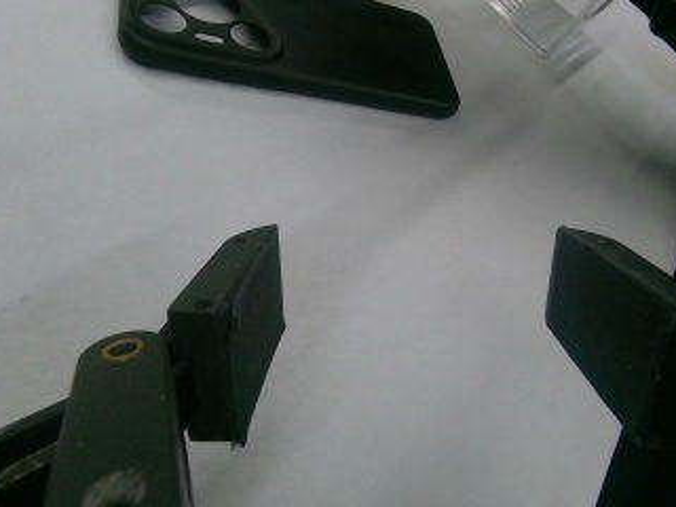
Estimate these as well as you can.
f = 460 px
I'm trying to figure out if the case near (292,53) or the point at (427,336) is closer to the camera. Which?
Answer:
the point at (427,336)
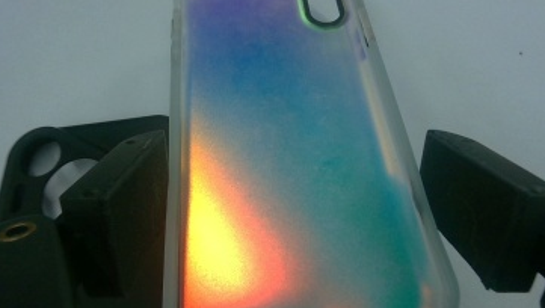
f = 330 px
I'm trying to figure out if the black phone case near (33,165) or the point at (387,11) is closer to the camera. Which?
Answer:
the black phone case near (33,165)
